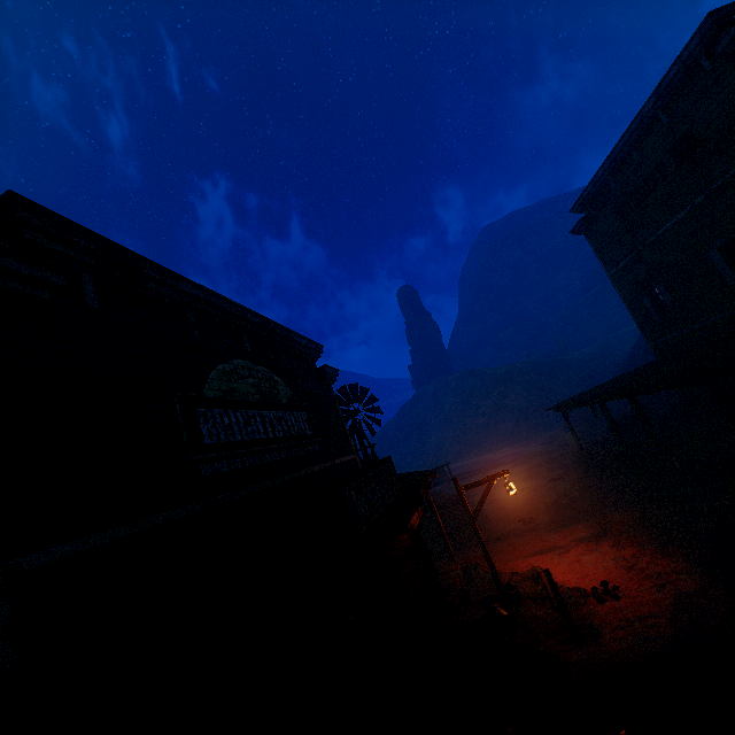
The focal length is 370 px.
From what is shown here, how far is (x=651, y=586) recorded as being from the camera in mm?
8195

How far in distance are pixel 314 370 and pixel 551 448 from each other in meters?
26.9

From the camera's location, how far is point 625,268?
691 inches

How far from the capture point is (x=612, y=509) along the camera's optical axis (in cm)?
1333

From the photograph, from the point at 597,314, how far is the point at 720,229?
6832cm

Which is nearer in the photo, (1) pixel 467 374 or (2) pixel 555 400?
(2) pixel 555 400

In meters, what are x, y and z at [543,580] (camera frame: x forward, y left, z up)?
(8.36, -4.01, -4.85)

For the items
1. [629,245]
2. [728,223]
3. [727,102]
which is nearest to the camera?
[727,102]

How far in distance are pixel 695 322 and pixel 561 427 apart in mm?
25634

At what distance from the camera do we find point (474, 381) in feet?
203

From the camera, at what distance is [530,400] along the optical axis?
165 ft

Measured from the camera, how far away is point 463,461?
156 feet

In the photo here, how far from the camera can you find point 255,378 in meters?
8.27

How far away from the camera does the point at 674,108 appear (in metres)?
12.6

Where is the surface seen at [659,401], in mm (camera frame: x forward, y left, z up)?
(24047, -19125, -2217)

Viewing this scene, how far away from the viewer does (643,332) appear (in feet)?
59.0

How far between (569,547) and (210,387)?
11.8 metres

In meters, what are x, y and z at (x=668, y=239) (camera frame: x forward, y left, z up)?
(14.73, -12.09, 5.13)

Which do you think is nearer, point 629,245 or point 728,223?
point 728,223

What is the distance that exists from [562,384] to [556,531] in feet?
140

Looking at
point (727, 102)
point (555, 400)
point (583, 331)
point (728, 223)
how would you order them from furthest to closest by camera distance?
point (583, 331), point (555, 400), point (728, 223), point (727, 102)

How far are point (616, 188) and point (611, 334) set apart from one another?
5906 cm
